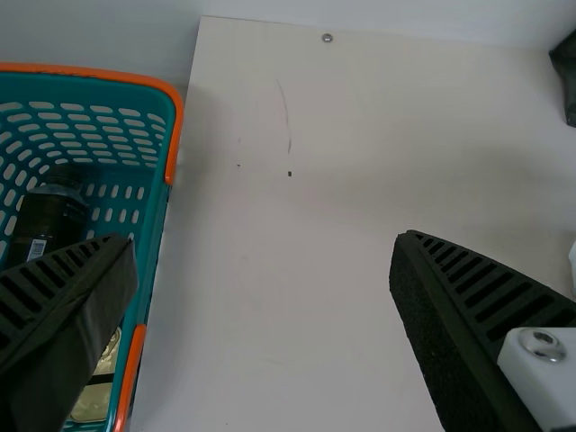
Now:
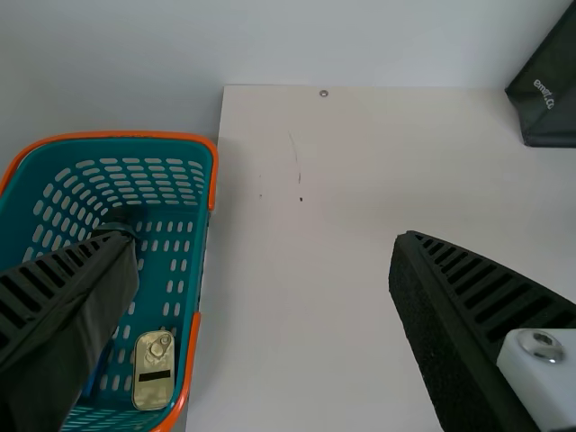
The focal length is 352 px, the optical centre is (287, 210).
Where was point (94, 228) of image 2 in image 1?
[28, 190]
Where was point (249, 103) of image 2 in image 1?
[231, 42]
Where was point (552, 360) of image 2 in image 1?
on the gripper
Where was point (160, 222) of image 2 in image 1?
[117, 186]
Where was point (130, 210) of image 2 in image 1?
[79, 169]
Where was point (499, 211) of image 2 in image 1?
[530, 205]
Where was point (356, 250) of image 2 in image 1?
[355, 243]
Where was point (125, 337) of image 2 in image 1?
hidden
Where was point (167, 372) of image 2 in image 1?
[111, 376]
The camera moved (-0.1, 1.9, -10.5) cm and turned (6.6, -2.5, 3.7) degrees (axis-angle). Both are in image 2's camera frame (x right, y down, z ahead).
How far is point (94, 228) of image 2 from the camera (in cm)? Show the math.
Same point in image 1: (28, 190)
Lens distortion: small
Corrected for the turn = (28, 190) rotated by (-6.6, 2.5, -3.7) degrees = (51, 246)
Disparity in x = 51 - 94 = -43 px
Pixels from centre = 51 - 287 = -236 px
Depth = (focal length * move right - pixels from centre * move ahead) / disparity = (352 * (-0.1) - (-236) * (-10.5)) / (-43) = (-35.2 - 2478) / (-43) = -2513.2 / (-43) = 58.4 cm
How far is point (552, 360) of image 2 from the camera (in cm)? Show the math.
Same point in image 1: it moves with the camera, so can't triangulate
Depth by eye ~ 6.0 cm
